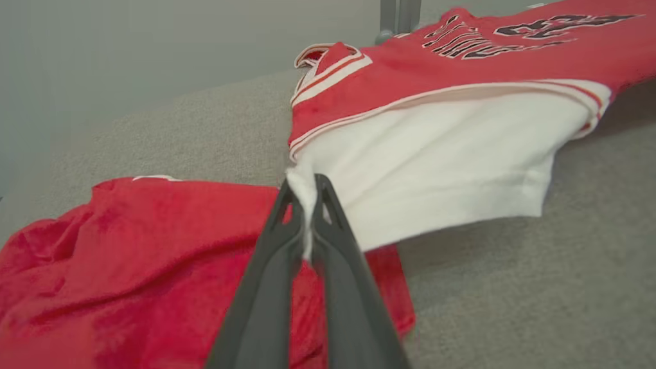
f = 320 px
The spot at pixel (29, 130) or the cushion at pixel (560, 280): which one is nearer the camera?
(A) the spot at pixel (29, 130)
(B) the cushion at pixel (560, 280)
(B) the cushion at pixel (560, 280)
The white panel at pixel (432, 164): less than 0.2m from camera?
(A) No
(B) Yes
(B) Yes
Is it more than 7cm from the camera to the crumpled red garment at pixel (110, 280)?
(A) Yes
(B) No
(A) Yes
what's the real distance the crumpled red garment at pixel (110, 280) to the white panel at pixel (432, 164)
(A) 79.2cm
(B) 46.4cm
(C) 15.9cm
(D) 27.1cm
(C) 15.9cm
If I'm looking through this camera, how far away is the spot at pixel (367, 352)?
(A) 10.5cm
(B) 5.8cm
(B) 5.8cm
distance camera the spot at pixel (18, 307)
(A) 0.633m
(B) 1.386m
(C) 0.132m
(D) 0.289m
(C) 0.132m
